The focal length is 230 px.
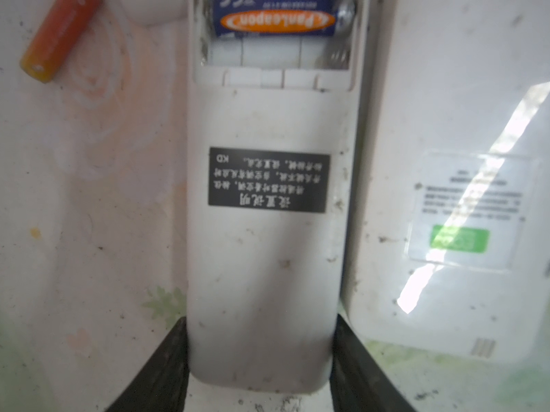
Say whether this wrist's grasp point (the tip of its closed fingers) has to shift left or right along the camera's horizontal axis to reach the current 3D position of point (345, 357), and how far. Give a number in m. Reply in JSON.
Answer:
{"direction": "right", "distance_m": 0.030}

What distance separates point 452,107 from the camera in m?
0.07

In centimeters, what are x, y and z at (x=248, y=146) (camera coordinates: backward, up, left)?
(-6.9, 1.7, 0.8)

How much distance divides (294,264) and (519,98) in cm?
7.3

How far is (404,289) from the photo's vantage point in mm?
77

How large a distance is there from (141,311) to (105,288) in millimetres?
22

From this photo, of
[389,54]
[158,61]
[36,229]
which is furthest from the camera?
[36,229]

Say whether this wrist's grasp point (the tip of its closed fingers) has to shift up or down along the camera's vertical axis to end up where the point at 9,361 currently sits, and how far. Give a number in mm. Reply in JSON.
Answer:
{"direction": "down", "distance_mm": 41}

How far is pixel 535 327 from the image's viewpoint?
7.6cm

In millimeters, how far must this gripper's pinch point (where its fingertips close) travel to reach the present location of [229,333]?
19

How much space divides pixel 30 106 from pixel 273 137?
120 mm

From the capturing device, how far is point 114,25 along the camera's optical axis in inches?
3.45

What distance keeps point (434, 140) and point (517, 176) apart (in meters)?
0.02

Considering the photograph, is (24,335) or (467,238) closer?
(467,238)

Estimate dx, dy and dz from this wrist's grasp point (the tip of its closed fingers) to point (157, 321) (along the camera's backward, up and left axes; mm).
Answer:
(-18, -6, 52)

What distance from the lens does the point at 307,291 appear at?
7.7 cm

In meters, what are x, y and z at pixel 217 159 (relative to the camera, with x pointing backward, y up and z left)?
(-0.070, 0.014, 0.018)

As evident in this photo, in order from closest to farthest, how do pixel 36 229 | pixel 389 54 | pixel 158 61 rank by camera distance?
pixel 389 54 → pixel 158 61 → pixel 36 229

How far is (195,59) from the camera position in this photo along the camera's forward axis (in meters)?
0.07

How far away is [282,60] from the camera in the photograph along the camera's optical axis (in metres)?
0.07

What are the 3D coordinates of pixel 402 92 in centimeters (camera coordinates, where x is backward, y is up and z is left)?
(-6.7, 3.0, -3.5)

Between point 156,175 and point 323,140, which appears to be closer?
point 323,140

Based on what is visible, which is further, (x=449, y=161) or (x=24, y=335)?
(x=24, y=335)

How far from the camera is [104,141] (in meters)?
0.10

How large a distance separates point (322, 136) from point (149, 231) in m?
0.09

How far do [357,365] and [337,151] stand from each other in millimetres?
60

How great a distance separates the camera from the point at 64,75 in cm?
9.4
